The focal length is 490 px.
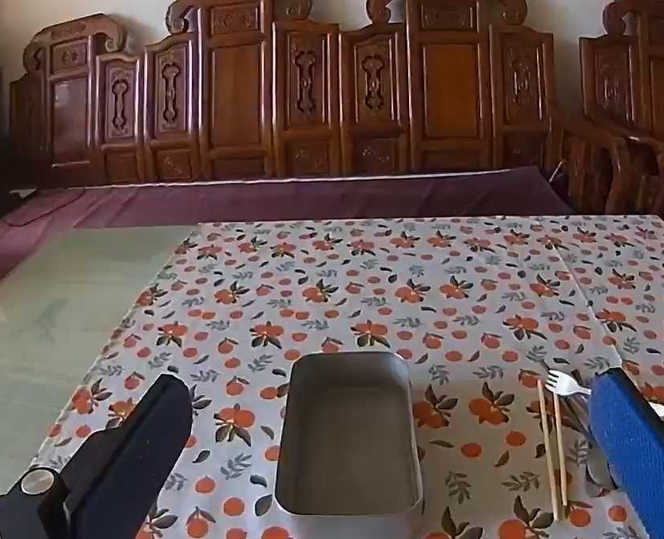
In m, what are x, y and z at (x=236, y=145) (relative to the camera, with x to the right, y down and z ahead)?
(-0.331, -0.413, 1.608)

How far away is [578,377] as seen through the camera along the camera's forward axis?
20.71 inches

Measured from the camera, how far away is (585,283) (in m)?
0.704

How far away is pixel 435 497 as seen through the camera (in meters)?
0.415

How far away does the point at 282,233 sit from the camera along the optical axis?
3.101 ft

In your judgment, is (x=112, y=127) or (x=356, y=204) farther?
(x=112, y=127)

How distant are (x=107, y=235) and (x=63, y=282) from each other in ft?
0.654

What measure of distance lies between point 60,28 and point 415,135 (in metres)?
1.453

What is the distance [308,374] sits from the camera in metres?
0.538

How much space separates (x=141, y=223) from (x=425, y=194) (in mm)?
815

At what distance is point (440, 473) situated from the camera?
439mm

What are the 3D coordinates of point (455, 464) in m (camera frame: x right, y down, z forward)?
(0.117, 0.194, 0.448)

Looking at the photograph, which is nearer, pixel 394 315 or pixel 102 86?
pixel 394 315

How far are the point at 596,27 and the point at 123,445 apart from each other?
1.798m

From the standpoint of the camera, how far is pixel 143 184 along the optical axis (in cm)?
164.9

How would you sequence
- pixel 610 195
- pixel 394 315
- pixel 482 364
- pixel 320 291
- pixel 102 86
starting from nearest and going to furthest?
pixel 482 364 → pixel 394 315 → pixel 320 291 → pixel 610 195 → pixel 102 86

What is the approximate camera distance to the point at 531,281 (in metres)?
0.723

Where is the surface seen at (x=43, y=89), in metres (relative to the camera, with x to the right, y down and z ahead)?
(-1.196, -0.697, 1.651)

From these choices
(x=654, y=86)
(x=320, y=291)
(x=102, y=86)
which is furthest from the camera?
(x=102, y=86)

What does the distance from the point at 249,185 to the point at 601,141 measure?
103.5cm

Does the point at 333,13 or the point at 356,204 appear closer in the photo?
the point at 356,204

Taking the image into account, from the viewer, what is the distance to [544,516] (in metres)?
0.375

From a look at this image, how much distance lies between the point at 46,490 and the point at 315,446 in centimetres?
43.9
